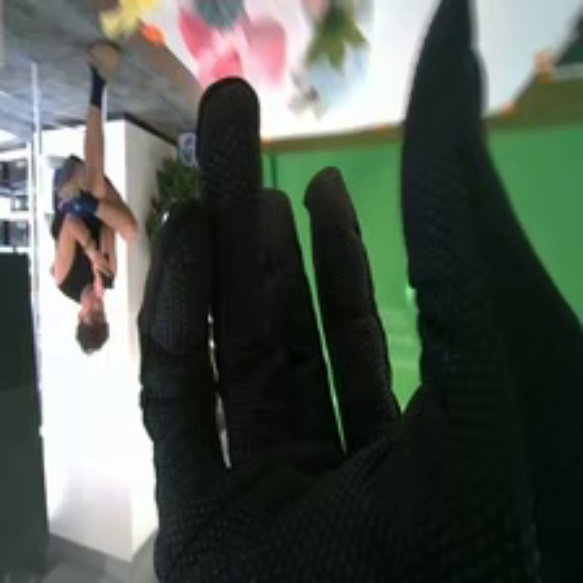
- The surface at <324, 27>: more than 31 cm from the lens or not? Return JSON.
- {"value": false}
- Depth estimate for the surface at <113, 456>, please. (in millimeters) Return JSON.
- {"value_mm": 2665}
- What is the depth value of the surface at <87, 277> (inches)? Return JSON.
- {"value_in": 91.5}
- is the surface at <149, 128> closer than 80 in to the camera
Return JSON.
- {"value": false}
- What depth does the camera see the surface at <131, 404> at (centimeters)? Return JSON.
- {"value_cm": 266.5}
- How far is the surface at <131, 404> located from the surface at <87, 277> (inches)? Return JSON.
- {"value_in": 29.5}
